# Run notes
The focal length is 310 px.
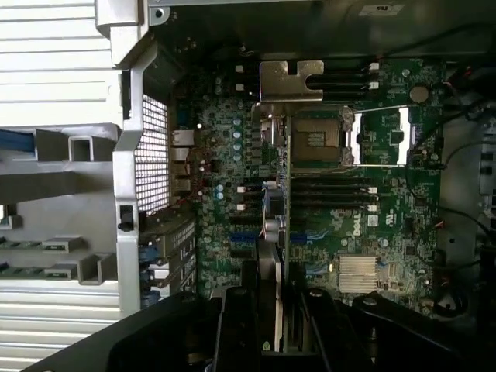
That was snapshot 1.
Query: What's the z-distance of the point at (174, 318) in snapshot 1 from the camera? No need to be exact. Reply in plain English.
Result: Around 9 cm.
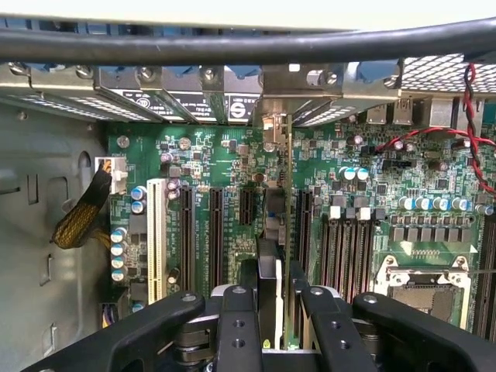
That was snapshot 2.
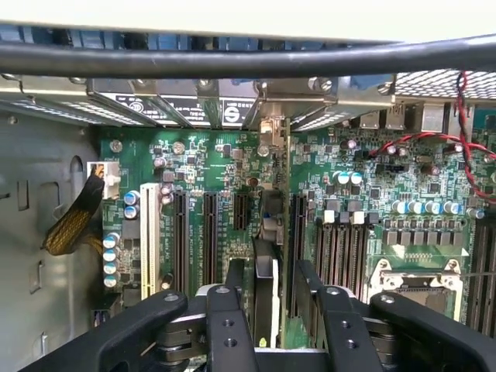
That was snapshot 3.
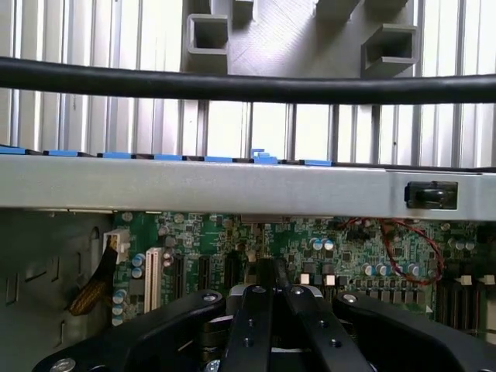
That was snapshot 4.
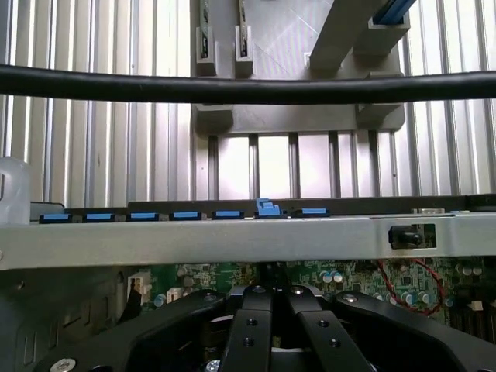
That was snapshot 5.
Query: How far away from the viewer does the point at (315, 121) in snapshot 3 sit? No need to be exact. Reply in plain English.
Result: 14 cm from the camera.
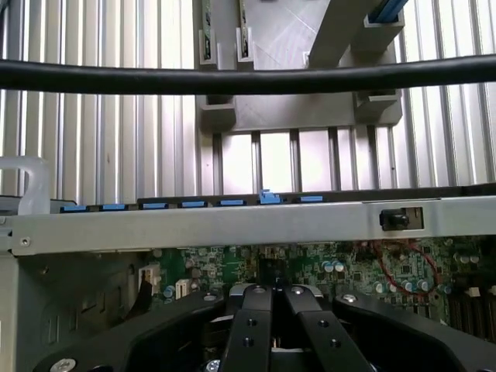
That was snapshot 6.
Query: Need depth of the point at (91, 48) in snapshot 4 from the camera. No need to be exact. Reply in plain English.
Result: Around 26 cm.
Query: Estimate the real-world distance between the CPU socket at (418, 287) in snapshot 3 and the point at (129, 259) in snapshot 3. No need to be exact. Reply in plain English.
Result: Close to 21 cm.
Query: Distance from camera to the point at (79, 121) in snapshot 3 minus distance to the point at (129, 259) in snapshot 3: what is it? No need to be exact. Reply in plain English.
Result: Looks like -4 cm.
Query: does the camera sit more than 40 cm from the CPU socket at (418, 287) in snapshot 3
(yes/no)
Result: No.
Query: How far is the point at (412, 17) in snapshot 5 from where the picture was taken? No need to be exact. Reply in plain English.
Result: The point at (412, 17) in snapshot 5 sits about 32 cm away.
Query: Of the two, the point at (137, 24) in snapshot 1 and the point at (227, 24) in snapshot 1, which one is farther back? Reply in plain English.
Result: The more distant is the point at (227, 24) in snapshot 1.
